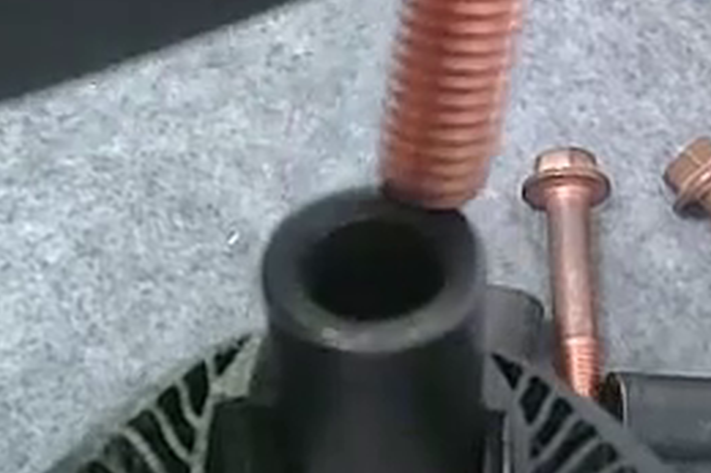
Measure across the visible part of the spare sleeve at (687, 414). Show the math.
True span ~ 1.8 cm
Opposite edges: (687, 375), (687, 463)
Span in the image = 463 - 375 = 88 px
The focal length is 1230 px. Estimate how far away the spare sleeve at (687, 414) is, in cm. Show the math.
Depth = focal length * true span / span in the image = 1230 * 1.8 / 88 = 25.2 cm
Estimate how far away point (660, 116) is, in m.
0.318
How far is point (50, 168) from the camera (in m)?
0.282
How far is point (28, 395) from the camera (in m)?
0.254
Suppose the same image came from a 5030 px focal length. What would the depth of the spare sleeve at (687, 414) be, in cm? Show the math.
Depth = focal length * true span / span in the image = 5030 * 1.8 / 88 = 102.9 cm
